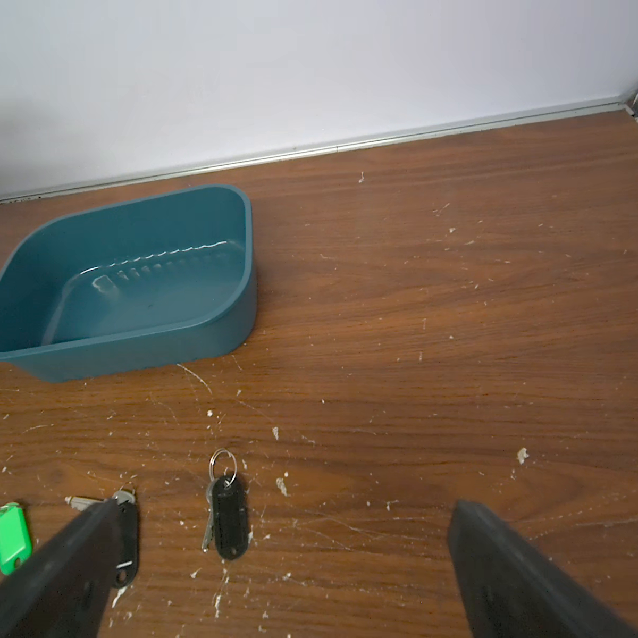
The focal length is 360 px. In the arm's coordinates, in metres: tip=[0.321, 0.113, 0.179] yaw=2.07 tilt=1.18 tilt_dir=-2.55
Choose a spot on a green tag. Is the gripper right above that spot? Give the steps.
Green tag: pixel (11, 535)
Spot straight below the gripper: (327, 593)
Offset right in the image ≈ -0.235 m
Offset up in the image ≈ 0.036 m
Image right, in the arm's axes = (cos(yaw), sin(yaw)) = (cos(2.07), sin(2.07)) = (-0.479, 0.878)
Image up, in the arm's axes = (-sin(yaw), cos(yaw)) = (-0.878, -0.479)
Move = offset right × image right + offset up × image up = -0.235 × (-0.479, 0.878) + 0.036 × (-0.878, -0.479) = (0.081, -0.224) m
Target = tip + move = (0.321, 0.113) + (0.081, -0.224) = (0.402, -0.111) m
Distance to move = √(0.081² + (-0.224)²) = 0.238 m
Lined up (within 0.02 m)? 0.238 ≥ 0.02, so no
